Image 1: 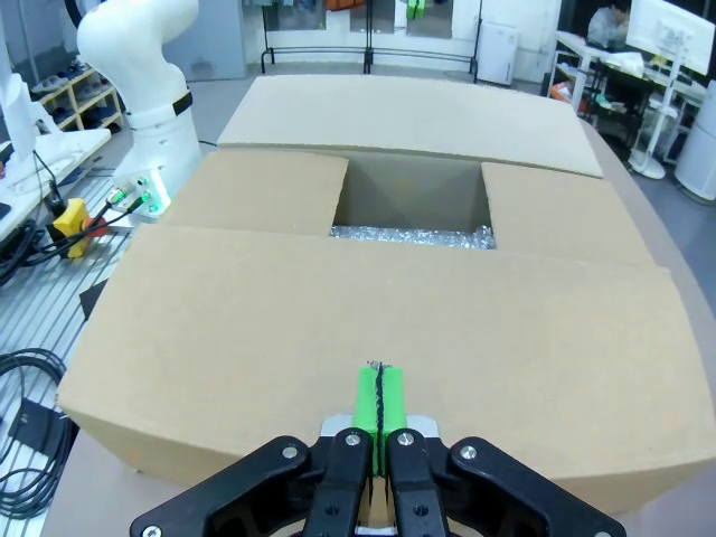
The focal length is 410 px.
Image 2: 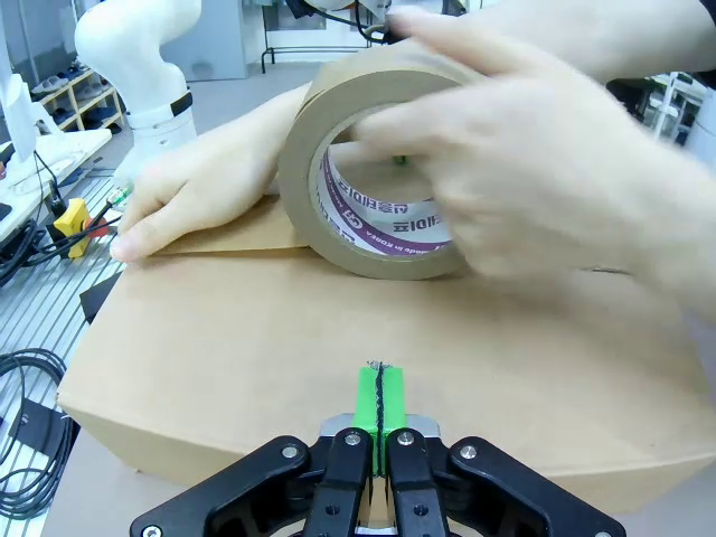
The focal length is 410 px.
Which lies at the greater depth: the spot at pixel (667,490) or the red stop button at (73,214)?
red stop button at (73,214)

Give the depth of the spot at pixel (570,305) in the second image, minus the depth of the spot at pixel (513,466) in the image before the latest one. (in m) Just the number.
0.107

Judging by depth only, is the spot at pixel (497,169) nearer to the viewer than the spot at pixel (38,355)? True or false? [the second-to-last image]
true

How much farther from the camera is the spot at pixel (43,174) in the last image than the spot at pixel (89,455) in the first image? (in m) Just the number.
0.450

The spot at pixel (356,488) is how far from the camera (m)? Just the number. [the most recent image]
0.084

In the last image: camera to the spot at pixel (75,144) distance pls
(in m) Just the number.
0.787

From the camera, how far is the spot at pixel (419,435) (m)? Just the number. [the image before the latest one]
0.105

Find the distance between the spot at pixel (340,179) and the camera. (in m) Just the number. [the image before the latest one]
0.297

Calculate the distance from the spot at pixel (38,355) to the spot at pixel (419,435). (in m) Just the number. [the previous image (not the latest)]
0.587

